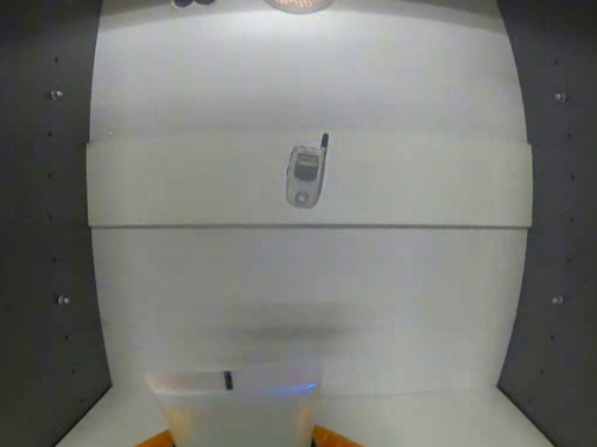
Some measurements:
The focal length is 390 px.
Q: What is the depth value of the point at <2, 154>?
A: 16.8 centimeters
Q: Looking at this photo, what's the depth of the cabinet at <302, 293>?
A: 26.3 centimeters
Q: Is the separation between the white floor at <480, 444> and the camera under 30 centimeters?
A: Yes
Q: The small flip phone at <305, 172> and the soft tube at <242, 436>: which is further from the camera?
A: The small flip phone
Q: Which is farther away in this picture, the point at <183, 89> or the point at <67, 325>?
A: The point at <183, 89>
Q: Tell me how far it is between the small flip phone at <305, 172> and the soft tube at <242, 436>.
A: 19.8 centimeters
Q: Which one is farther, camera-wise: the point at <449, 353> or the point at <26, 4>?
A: The point at <449, 353>
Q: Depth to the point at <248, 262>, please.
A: 26.2 centimeters
